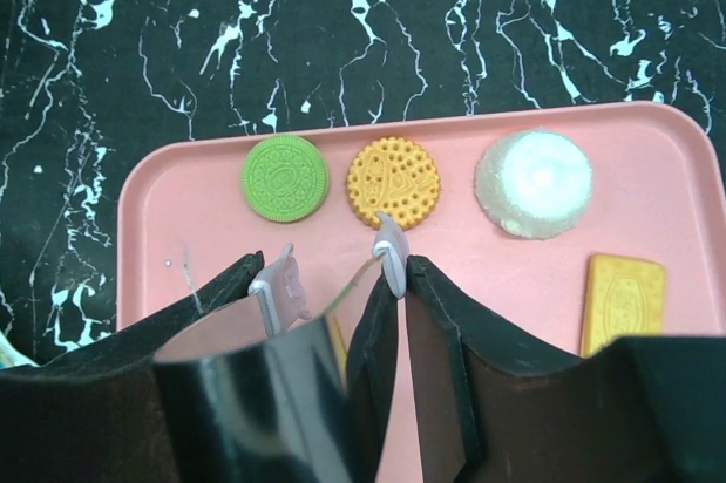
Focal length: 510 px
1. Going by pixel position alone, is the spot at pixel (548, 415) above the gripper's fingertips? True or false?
false
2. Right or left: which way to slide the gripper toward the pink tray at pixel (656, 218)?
right
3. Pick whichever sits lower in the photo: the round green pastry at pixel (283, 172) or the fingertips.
the fingertips
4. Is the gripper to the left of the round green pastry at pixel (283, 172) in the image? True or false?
false
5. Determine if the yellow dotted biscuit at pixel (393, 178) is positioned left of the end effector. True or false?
false
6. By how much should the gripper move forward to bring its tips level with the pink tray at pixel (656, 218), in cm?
around 7.7 cm
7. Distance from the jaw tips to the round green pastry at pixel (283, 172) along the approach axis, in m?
around 0.098 m
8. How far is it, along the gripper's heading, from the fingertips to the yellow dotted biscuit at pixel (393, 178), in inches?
around 3.7 in
